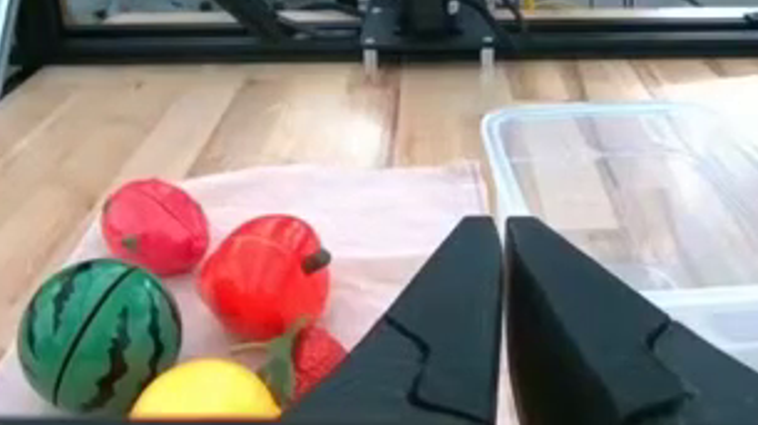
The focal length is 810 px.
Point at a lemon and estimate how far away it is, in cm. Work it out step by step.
Position in the image: (210, 388)
Endpoints: (145, 388), (267, 388)
Size in pixels = 267 - 145 = 122 px
True size ~ 4.3 cm
Distance = focal length * true size / size in pixels = 810 * 4.3 / 122 = 28.5 cm
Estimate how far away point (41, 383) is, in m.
0.306
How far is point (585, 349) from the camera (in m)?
0.070
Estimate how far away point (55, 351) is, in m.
0.303
